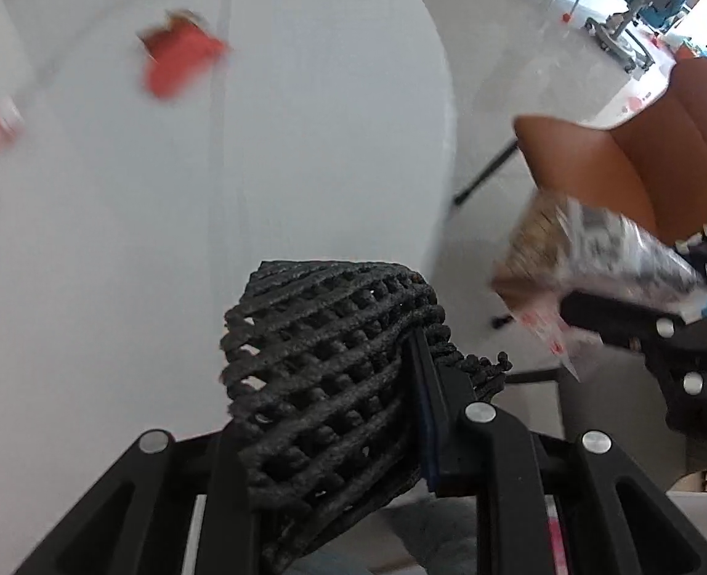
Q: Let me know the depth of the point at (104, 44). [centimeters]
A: 27.7 centimeters
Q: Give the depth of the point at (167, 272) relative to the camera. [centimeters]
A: 23.2 centimeters
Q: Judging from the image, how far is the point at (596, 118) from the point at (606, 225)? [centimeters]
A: 203.0 centimeters
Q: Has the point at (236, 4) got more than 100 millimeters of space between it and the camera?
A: Yes
